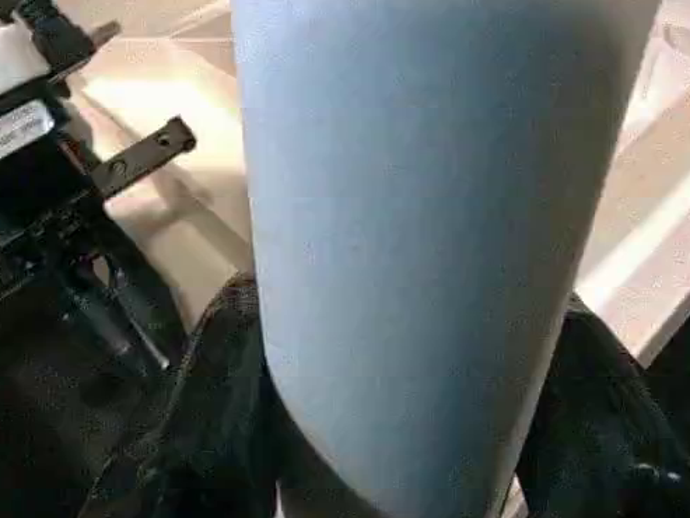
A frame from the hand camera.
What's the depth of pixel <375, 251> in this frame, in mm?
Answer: 56 mm
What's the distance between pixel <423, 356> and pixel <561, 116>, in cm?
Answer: 2.9 cm
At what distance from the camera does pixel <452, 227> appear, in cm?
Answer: 5.4 cm
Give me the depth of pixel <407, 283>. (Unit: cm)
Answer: 5.7 cm
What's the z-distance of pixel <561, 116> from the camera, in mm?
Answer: 50 mm
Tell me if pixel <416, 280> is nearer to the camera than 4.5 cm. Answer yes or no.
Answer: No
